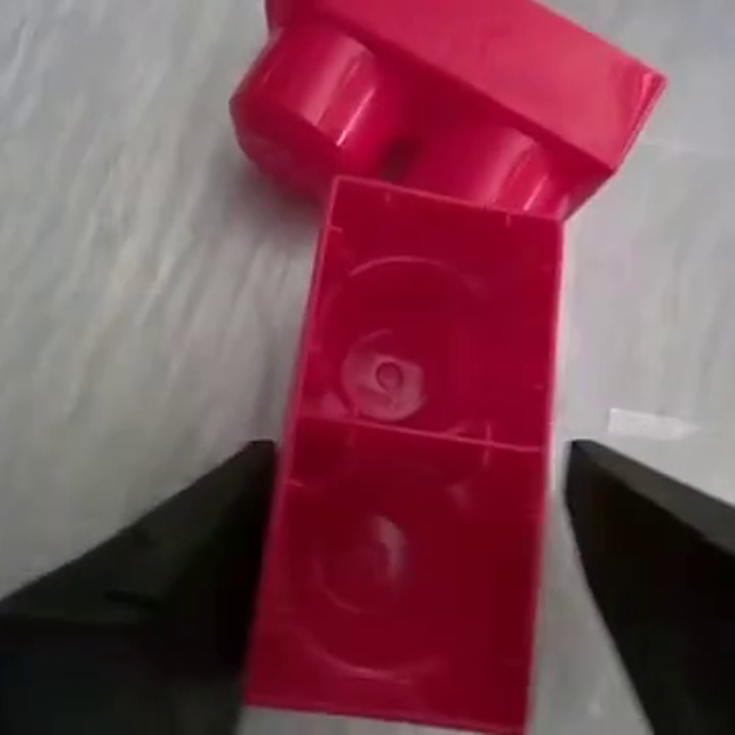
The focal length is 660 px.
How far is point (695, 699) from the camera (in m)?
0.074
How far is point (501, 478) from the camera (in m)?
0.080
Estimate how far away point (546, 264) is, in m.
0.088
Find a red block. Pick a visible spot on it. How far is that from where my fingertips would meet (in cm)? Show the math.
Where the fingertips would meet: at (424, 481), depth ~ 10.9 cm
Red block: at (403, 552), depth ~ 7.9 cm
Ahead = object depth - fingertip depth = 7.9 - 10.9 = -3.0 cm
Right of the fingertips ~ -0.5 cm
Down from the fingertips ~ 0.3 cm
Total distance = sqrt(ahead**2 + right**2 + down**2) = sqrt((-3.0)**2 + (-0.5)**2 + 0.3**2) = 3.1 cm
